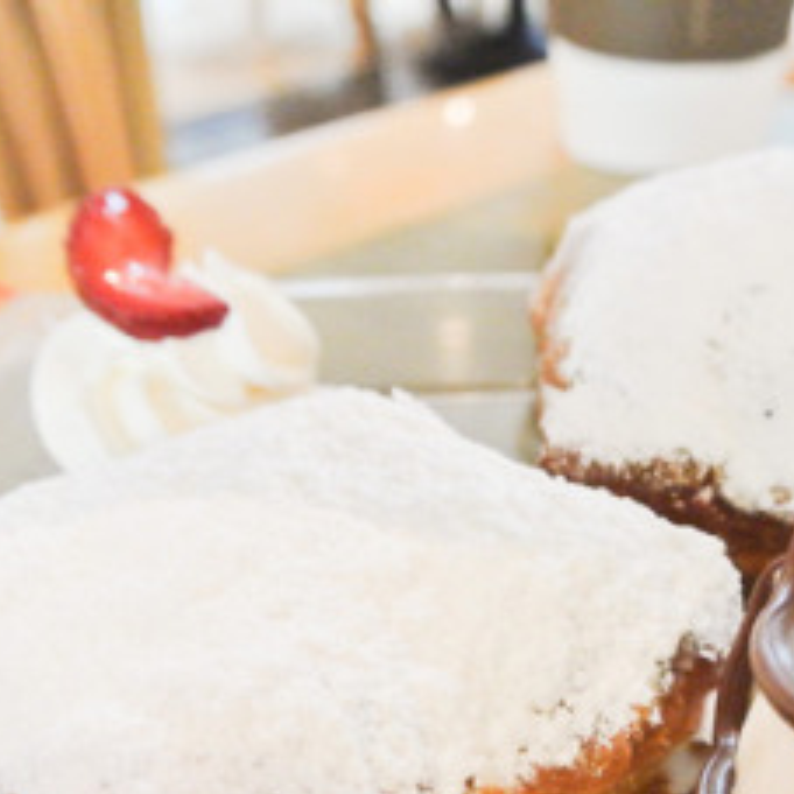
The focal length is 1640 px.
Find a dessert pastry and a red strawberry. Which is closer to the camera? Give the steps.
Dessert pastry: at (295, 711), depth ≈ 17.2 cm
Red strawberry: at (134, 267), depth ≈ 26.8 cm
Compare the depths: 17.2 < 26.8
Closer to the camera: dessert pastry
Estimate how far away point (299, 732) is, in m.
0.17
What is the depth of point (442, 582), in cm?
18.6
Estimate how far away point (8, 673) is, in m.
0.18
